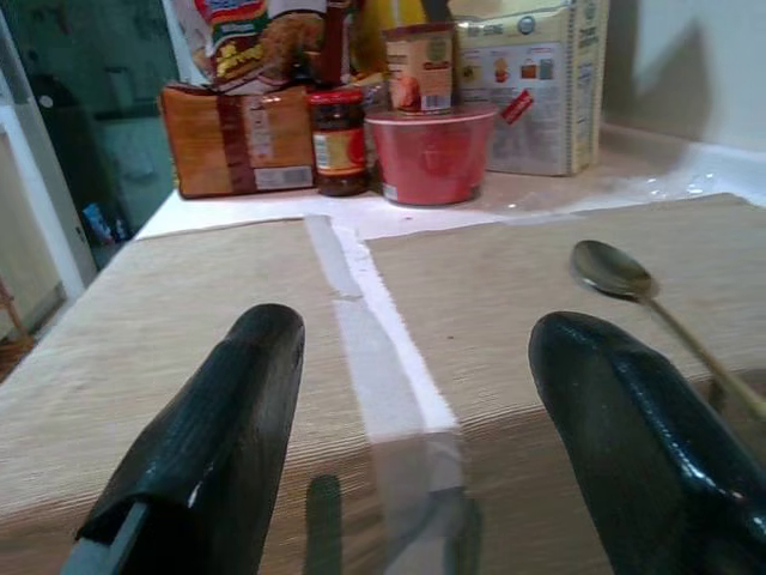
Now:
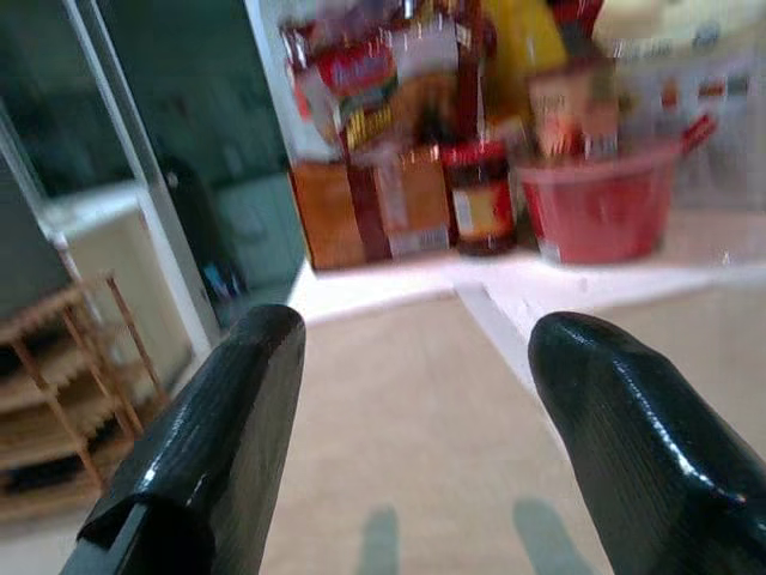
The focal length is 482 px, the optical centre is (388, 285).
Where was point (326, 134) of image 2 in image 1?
[197, 59]
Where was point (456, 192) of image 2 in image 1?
[317, 133]
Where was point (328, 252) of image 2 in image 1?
[196, 179]
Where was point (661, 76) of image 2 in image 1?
[495, 52]
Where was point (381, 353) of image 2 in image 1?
[221, 259]
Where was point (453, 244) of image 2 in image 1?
[314, 184]
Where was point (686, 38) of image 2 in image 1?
[514, 19]
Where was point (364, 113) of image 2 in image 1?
[235, 42]
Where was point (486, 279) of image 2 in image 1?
[333, 212]
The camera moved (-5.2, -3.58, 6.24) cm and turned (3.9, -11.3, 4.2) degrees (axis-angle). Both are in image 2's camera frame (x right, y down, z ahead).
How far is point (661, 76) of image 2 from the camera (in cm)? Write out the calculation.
In image 1: (495, 52)
Lens distortion: small
Without the rotation = (495, 52) rotated by (-3.9, 11.3, -4.2) degrees = (578, 68)
Parallax in x = 578 - 661 = -83 px
Pixels from centre = 578 - 388 = 190 px
Depth = (focal length × move right - pixels from centre × move ahead) / parallax = (482 × (-5.2) - 190 × 6.24) / (-83) = (-2506.4 - 1185.6) / (-83) = -3692 / (-83) = 44.5 cm
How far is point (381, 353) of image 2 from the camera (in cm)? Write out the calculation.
In image 1: (221, 259)
Lens distortion: small
Without the rotation = (221, 259) rotated by (-3.9, 11.3, -4.2) degrees = (322, 301)
Parallax in x = 322 - 381 = -59 px
Pixels from centre = 322 - 388 = -66 px
Depth = (focal length × move right - pixels from centre × move ahead) / parallax = (482 × (-5.2) - (-66) × 6.24) / (-59) = (-2506.4 - (-411.84)) / (-59) = -2094.56 / (-59) = 35.5 cm
